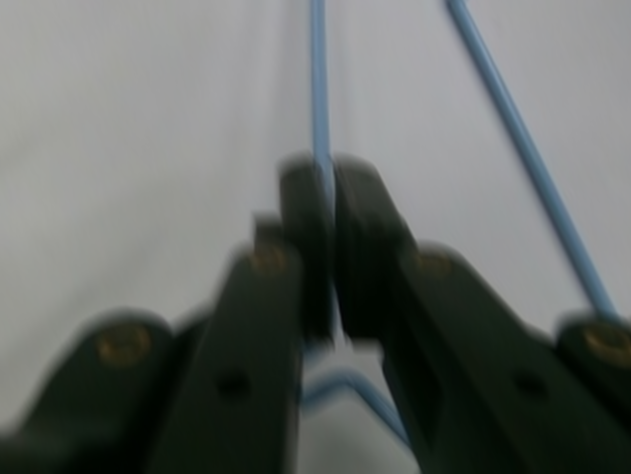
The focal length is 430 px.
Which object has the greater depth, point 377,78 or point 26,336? Point 377,78.
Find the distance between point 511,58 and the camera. 16.0 cm.
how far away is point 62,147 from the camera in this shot 12.9 cm.
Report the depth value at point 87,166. 13.0 cm.
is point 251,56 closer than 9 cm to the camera Nope.
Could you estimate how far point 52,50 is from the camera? 13.3 cm.
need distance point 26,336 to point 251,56 11.2 cm.
